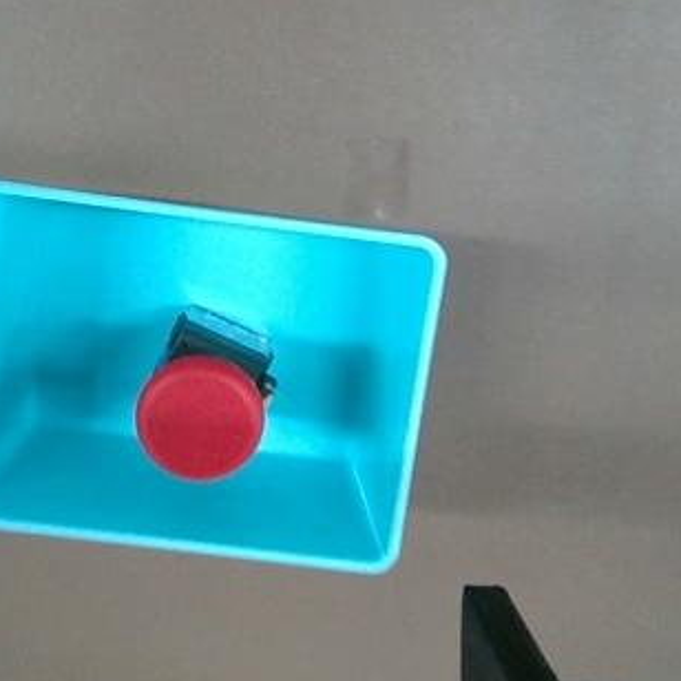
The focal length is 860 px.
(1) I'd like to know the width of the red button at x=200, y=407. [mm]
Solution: 39
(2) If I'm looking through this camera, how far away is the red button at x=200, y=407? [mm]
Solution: 269
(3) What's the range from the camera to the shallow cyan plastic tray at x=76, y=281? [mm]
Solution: 334
